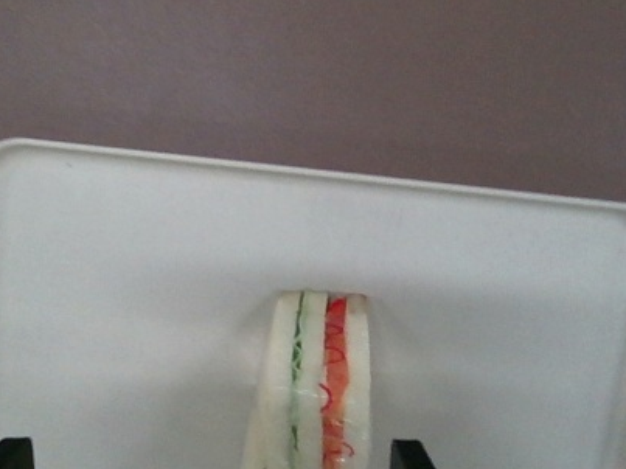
Operator: Estimate how far from the lens the sandwich at 308,451 is. Answer in centimetres. Roughly is fine. Just the number.
Robot: 26
Operator: Where along the depth axis is the spot at 446,182, counting from the camera in centimetres? Roughly is fine. Just the number.
Robot: 33
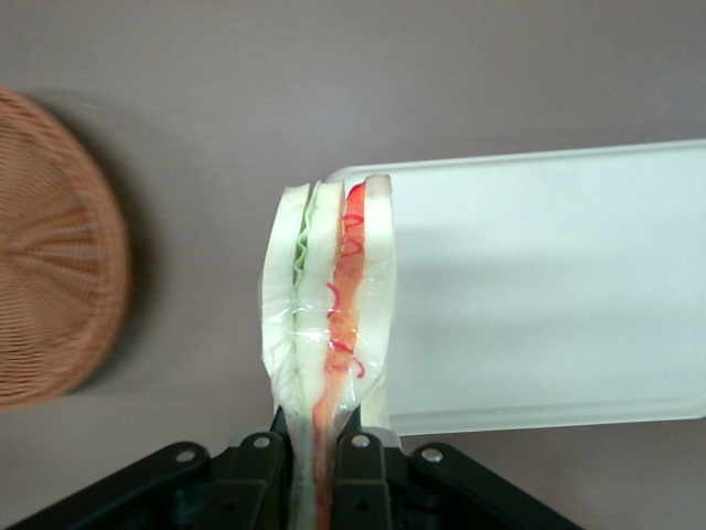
Operator: Estimate how far from the lens the basket at 55,254 is. Answer in centimetres. Roughly is fine. Just the number.
Robot: 40
Operator: Where along the depth axis is the spot at 560,444, counting from the camera in centimetres? Roughly is fine. Just the number.
Robot: 43
